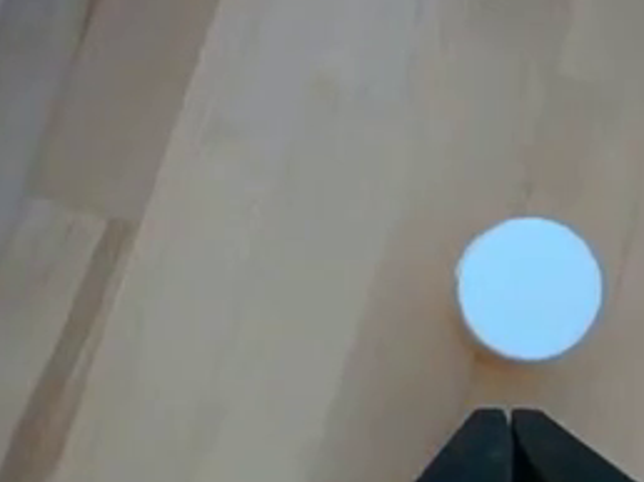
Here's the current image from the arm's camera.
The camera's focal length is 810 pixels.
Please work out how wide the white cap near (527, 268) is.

1.8 inches

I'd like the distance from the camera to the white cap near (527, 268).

10.0 inches

